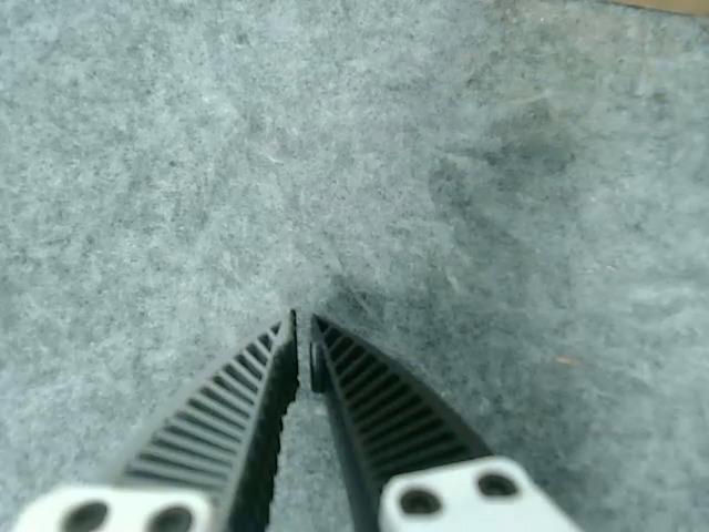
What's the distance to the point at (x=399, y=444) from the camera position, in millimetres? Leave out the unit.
82
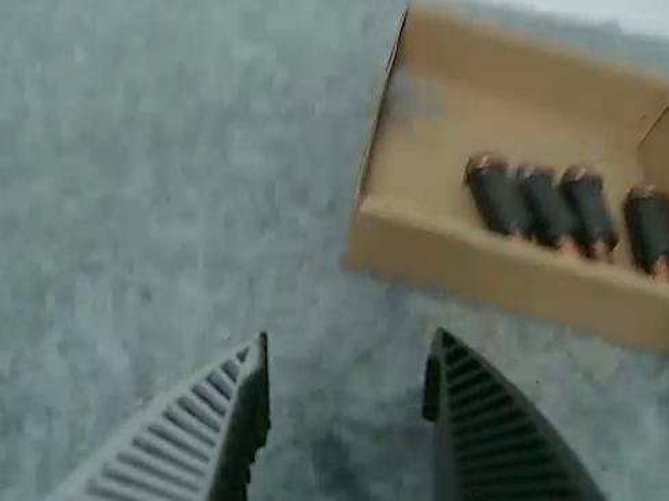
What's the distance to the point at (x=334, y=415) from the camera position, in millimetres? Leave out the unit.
209
